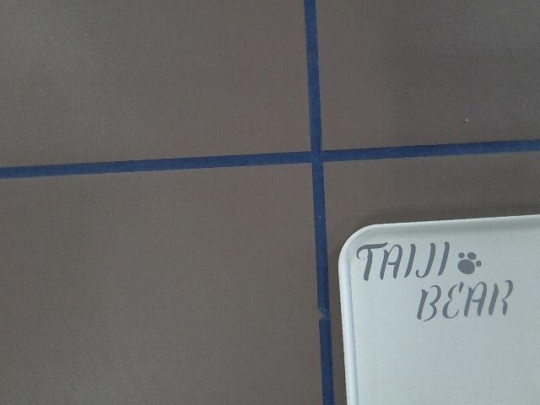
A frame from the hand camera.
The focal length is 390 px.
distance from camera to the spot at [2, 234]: 35 cm
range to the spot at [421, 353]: 33 cm
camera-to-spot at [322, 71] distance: 34 cm
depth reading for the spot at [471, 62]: 33 cm
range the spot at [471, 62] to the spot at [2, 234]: 44 cm
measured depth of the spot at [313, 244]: 34 cm
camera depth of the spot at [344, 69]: 34 cm
